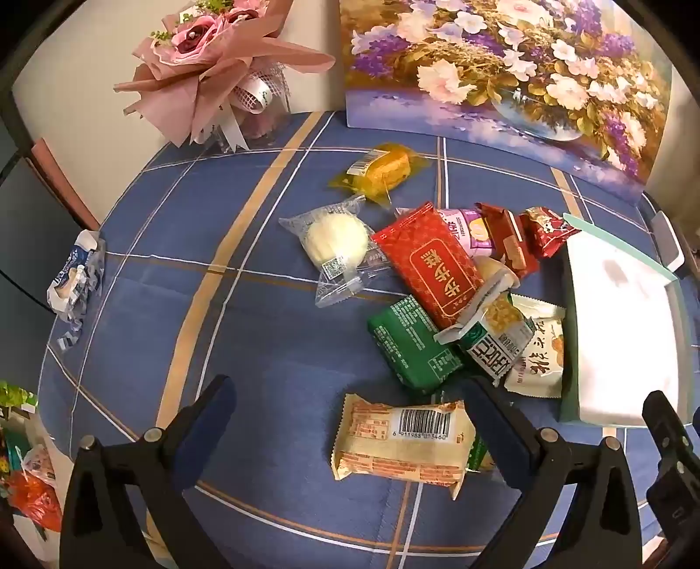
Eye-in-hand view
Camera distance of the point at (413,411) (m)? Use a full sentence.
In camera coordinates, the point at (413,411) has a depth of 0.150 meters.
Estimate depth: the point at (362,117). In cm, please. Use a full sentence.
In camera coordinates, the point at (362,117) has a depth of 36.1 centimeters.
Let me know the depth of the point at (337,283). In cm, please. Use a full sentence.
The point at (337,283) appears at a camera distance of 22.2 centimeters.
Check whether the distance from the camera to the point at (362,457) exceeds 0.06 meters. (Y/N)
Y
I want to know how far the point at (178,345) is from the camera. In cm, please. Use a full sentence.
The point at (178,345) lies at roughly 23.2 centimeters from the camera.
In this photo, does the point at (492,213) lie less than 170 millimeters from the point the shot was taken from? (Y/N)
N
